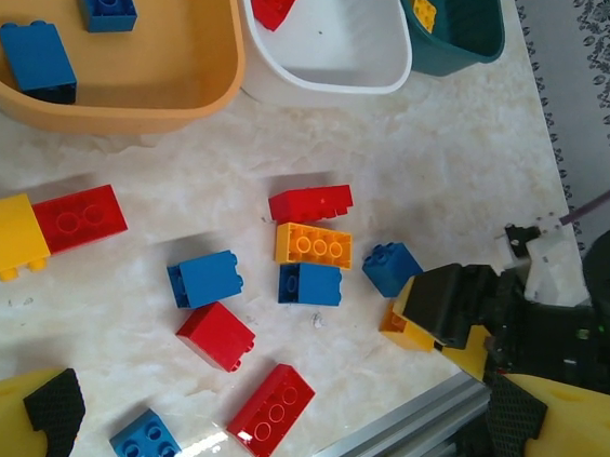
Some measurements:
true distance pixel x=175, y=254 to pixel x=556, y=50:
677 mm
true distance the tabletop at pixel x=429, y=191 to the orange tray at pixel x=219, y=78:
266 mm
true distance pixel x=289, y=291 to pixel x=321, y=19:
267 mm
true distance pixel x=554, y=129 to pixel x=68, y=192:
711 mm
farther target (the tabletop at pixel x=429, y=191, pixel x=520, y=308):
the tabletop at pixel x=429, y=191
